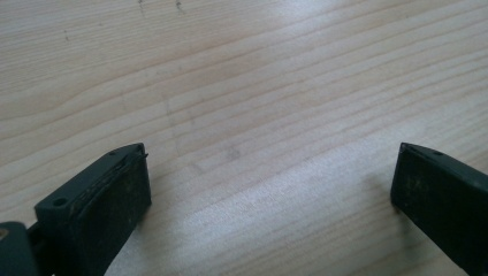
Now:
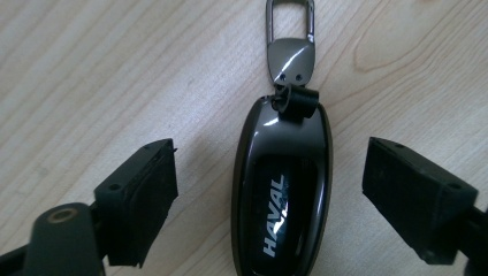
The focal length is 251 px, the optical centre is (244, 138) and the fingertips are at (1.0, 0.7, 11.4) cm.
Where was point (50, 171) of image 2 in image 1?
[242, 156]
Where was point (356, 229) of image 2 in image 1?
out of view
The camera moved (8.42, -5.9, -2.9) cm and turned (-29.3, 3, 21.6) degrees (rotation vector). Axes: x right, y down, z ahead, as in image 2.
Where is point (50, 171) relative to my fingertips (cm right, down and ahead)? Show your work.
Same point in image 1: (242, 156)
Lens distortion: small
Without the rotation = (242, 156) rotated by (29.3, -3, -21.6) degrees = (209, 25)
Parallax in x = 209 - 50 = 159 px
Pixels from centre = 209 - 244 = -35 px
Depth = (focal length * move right - pixels from centre * move ahead) / parallax = (251 * 8.42 - (-35) * (-2.9)) / 159 = (2113.42 - 101.5) / 159 = 2011.92 / 159 = 12.7 cm
Right of the camera ≈ -10.0 cm
Down from the camera ≈ 1.7 cm
Offset = (right, down, depth) - fingertips = (-10.0, 1.7, 12.7) - (1.0, 0.7, 11.4) = (-11.0, 1.0, 1.3) cm
Between the fingers? no
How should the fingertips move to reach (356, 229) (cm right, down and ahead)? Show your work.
Same point in image 1: out of view, so can't triangulate
Estimated depth ≈ 12.1 cm
Right of the camera = (x - centre x) * depth / focal length = (356 - 244) * 12.1 / 251 = 5.4 cm
Down from the camera = (y - centre y) * depth / focal length = (229 - 138) * 12.1 / 251 = 4.4 cm
Offset = (right, down, depth) - fingertips = (5.4, 4.4, 12.1) - (1.0, 0.7, 11.4) = (4.4, 3.7, 0.7) cm
Between the fingers? no
